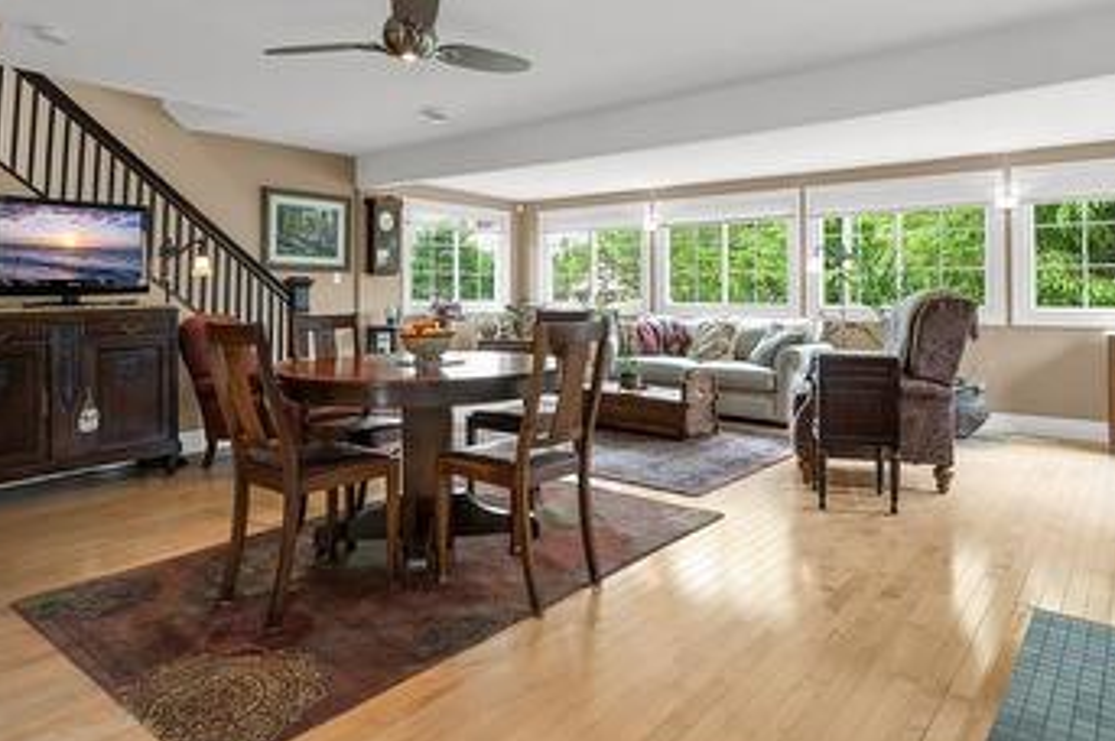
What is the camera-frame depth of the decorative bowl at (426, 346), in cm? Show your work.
Opposite edges: (401, 341), (452, 335)
Physical size across the line of sight ≈ 21.2 cm
Size in pixels = √((452 - 401)² + (341 - 335)²) = 51 px
Focal length ≈ 740 px
Depth = focal length · physical size / size in pixels = 740 · 21.2 / 51 = 307.6 cm
